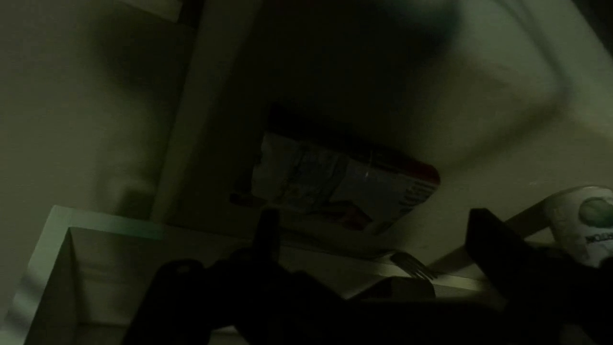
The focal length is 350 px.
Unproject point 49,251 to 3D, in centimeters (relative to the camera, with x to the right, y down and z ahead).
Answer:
(-16.8, 5.0, 22.7)

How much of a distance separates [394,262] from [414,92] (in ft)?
0.700

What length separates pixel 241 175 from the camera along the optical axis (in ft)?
0.719

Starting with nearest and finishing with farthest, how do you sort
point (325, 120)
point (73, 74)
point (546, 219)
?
point (325, 120) → point (546, 219) → point (73, 74)

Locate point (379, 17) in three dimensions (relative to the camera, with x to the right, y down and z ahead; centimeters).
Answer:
(2.6, -5.7, 12.8)

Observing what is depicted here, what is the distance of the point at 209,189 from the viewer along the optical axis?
9.20 inches

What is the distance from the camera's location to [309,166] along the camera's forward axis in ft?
0.591

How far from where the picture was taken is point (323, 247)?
31.3 centimetres

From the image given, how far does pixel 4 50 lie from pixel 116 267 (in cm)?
70.7

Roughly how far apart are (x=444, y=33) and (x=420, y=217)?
0.527 feet

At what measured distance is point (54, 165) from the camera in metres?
0.674

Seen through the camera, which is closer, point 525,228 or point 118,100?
point 525,228

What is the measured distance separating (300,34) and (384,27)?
32mm

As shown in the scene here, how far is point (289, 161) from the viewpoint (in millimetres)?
176

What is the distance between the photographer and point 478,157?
20.1 centimetres

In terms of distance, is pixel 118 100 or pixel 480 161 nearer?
pixel 480 161

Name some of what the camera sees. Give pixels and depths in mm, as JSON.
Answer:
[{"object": "fork", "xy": [409, 265], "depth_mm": 329}, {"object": "shelf", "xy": [493, 153], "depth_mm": 198}, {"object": "package", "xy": [345, 179], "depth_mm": 189}]

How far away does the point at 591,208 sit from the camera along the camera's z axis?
0.749 ft
